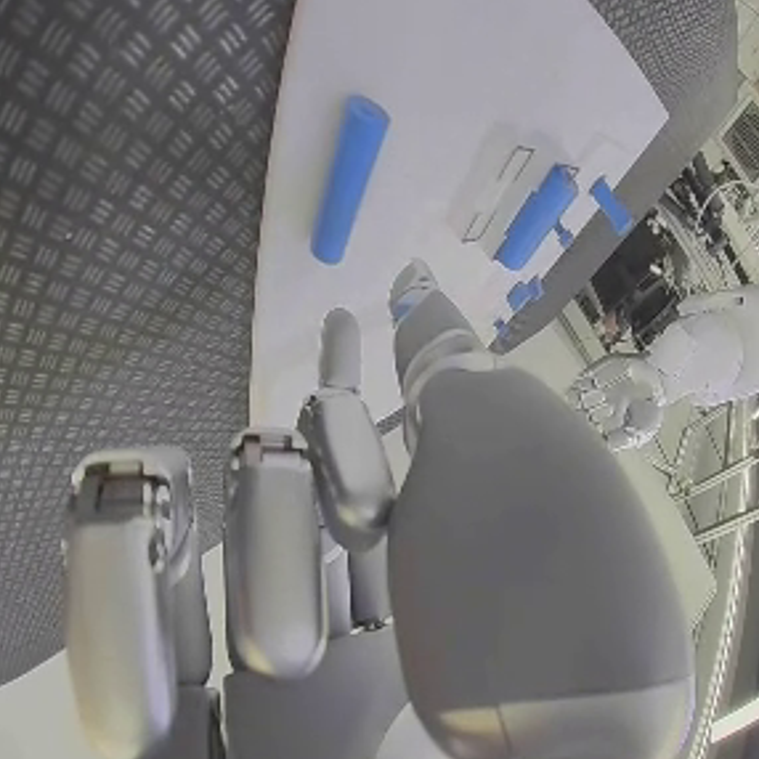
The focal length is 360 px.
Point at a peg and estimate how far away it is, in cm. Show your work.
Position in the image: (346, 176)
Endpoints: (328, 264), (370, 100)
Apparent span = √((370 − 328)² + (264 − 100)²) = 169 px
Real span ≈ 5.0 cm
Distance from the camera = focal length × real span / apparent span = 360 × 5.0 / 169 = 10.7 cm
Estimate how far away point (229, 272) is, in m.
0.125
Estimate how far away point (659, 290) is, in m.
1.430
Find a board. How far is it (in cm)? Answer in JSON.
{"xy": [420, 19], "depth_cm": 8.7}
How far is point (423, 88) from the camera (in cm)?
11.0
